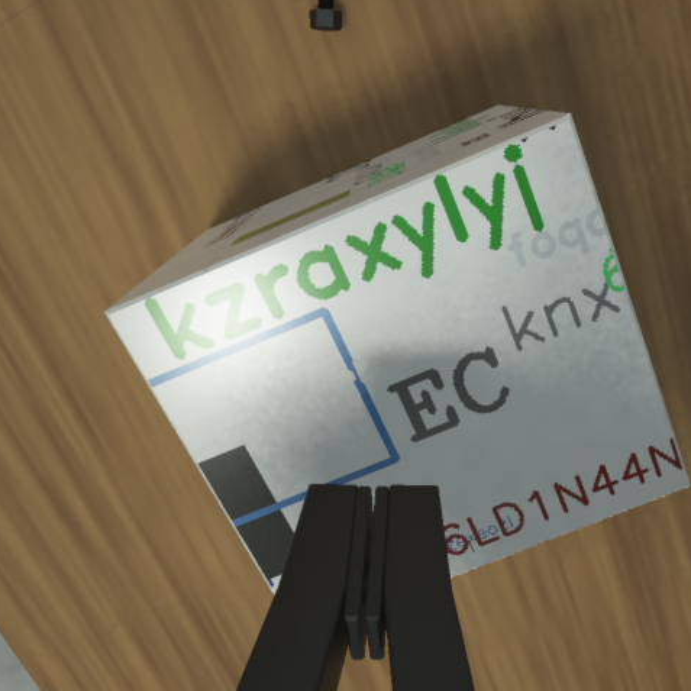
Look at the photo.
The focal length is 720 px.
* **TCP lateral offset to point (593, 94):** Right 0.06 m
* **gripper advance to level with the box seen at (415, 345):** 0.04 m
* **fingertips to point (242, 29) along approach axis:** 0.14 m
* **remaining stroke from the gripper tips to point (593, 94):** 0.14 m
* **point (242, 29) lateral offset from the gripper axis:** Left 0.05 m
